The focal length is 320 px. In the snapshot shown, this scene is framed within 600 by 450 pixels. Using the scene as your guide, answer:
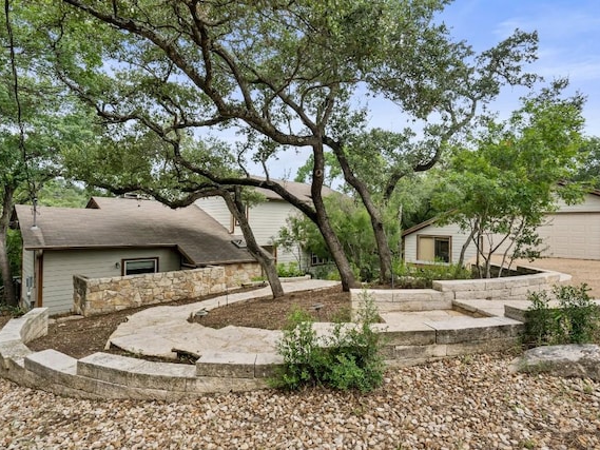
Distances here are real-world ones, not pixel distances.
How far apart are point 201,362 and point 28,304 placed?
390 inches

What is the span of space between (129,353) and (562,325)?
5023mm

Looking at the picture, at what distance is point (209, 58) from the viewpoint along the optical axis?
14.4 ft

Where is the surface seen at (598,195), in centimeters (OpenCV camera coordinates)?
(1006, -99, 1063)

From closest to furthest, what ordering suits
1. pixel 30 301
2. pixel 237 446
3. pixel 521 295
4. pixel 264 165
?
1. pixel 237 446
2. pixel 521 295
3. pixel 264 165
4. pixel 30 301

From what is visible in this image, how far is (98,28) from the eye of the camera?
4506mm

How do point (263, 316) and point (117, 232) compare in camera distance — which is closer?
point (263, 316)

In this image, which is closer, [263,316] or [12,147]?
[263,316]

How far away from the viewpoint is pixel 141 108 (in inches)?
265

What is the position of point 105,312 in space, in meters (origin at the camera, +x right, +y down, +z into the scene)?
(-4.88, 2.20, 8.17)

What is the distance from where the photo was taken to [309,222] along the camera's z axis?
12.7m

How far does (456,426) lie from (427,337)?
3.19ft

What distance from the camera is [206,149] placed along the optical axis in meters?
8.67

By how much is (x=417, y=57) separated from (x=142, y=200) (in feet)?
42.1

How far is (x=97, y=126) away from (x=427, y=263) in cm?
1290

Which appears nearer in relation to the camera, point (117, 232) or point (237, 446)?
point (237, 446)

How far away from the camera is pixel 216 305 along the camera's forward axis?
728cm

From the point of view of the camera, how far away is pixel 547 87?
7.49 meters

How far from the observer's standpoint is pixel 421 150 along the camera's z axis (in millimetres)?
7495

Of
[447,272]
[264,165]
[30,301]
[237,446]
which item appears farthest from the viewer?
[30,301]

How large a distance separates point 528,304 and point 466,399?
193 cm

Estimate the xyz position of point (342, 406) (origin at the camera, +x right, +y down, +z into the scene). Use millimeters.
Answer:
(347, 1485, 2621)

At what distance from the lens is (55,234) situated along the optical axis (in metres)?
9.44
